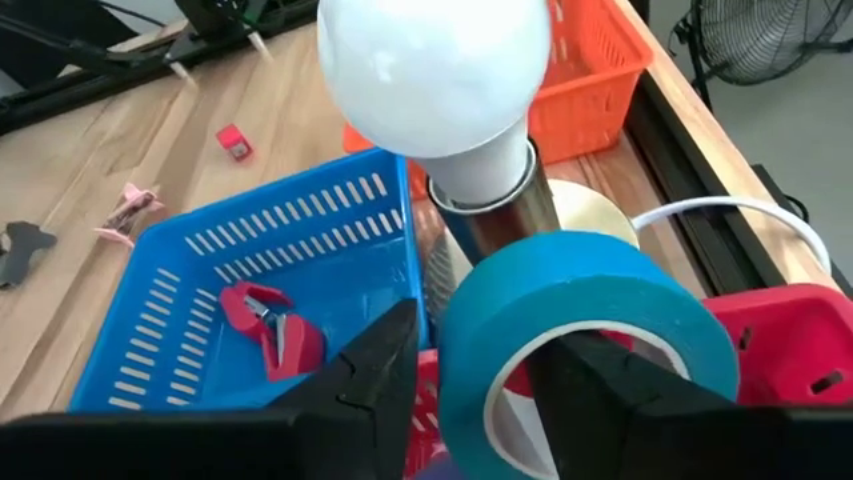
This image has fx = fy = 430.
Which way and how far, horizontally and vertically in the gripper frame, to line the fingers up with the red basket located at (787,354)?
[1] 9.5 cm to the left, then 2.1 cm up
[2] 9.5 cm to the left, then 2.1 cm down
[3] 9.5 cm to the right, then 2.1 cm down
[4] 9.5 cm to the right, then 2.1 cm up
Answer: [3]
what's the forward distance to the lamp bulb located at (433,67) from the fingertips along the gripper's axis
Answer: 0.6 cm
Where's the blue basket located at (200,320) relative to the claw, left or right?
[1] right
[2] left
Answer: [2]
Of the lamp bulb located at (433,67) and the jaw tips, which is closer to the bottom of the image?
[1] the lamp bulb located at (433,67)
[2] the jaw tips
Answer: [2]
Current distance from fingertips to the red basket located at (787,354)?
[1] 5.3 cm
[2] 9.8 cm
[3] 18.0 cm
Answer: [2]
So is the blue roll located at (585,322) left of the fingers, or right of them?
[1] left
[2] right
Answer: [2]
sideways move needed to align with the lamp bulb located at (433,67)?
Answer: 1.1 cm to the left
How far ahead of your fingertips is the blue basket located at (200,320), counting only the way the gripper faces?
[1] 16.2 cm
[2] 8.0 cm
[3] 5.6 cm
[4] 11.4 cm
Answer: [4]
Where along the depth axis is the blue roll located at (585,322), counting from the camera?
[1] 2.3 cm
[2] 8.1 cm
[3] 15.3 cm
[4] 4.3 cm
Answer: [2]
